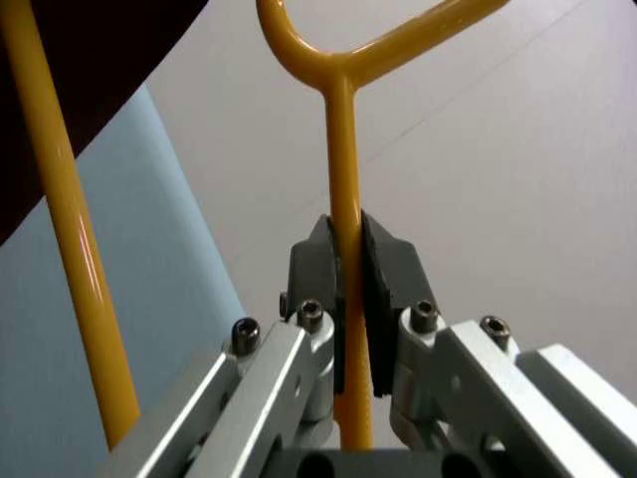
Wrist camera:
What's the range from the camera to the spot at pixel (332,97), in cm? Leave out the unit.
13.3
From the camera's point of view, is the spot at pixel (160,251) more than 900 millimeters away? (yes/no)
no
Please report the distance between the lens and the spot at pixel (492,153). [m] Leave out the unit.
0.614
